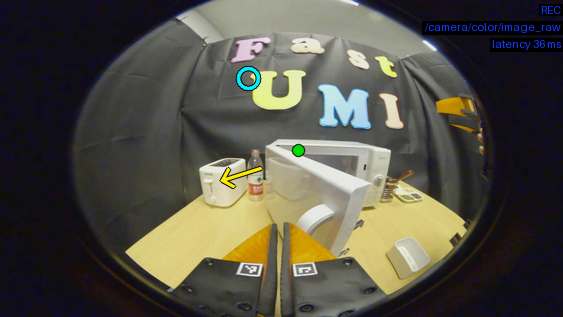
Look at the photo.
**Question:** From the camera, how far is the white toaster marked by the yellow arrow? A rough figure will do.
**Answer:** roughly 48 centimetres

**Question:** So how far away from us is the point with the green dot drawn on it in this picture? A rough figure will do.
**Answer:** roughly 44 centimetres

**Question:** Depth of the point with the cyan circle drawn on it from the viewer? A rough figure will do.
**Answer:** roughly 76 centimetres

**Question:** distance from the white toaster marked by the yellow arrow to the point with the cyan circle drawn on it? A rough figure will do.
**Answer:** roughly 75 centimetres

